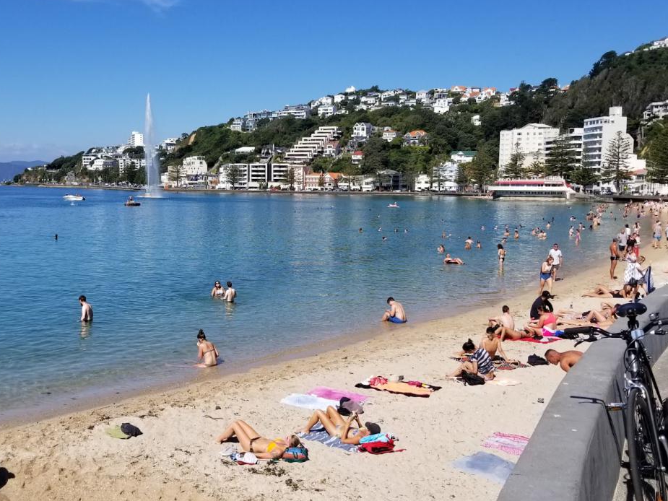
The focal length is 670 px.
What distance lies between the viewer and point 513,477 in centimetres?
353

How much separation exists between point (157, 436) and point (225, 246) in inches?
1445

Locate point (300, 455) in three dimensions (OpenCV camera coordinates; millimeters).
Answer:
(-439, 2690, 8712)

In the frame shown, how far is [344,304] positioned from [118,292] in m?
9.42

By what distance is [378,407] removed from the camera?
11.0m

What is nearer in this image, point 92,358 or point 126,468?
point 126,468

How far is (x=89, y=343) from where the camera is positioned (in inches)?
679

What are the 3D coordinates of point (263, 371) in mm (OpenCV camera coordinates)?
(-1570, 2678, 14659)

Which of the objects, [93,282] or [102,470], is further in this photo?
[93,282]

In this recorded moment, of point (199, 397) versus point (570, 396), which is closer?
point (570, 396)

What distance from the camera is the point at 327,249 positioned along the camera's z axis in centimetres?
4452

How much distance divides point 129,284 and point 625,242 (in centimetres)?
2390

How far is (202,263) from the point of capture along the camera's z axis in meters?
35.9

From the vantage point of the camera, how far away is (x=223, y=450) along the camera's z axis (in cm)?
916

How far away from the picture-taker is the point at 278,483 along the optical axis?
319 inches

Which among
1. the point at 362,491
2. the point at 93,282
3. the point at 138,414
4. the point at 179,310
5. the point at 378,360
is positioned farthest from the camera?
the point at 93,282

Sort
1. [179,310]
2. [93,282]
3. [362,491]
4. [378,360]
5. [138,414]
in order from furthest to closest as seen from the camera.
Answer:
[93,282] > [179,310] > [378,360] > [138,414] > [362,491]

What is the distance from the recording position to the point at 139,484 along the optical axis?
8320mm

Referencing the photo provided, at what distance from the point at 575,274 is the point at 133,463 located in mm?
26226

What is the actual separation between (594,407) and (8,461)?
8.05 m

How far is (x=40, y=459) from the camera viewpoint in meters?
9.11

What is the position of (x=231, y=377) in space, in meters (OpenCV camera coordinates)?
(-2.22, 2.74, 14.28)

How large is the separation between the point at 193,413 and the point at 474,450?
4634mm
